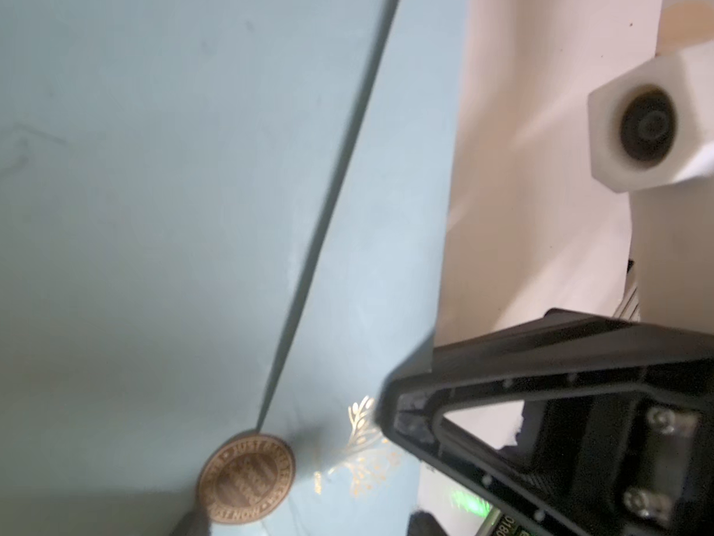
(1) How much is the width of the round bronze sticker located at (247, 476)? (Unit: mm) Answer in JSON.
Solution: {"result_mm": 25}
